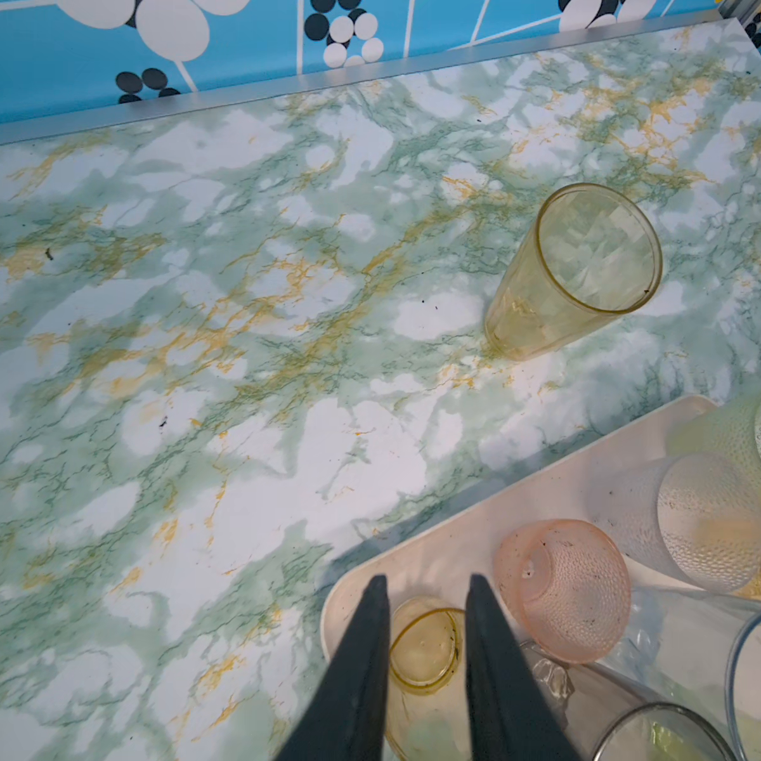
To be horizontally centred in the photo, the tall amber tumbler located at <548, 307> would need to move left.
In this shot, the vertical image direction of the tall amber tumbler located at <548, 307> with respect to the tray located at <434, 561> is up.
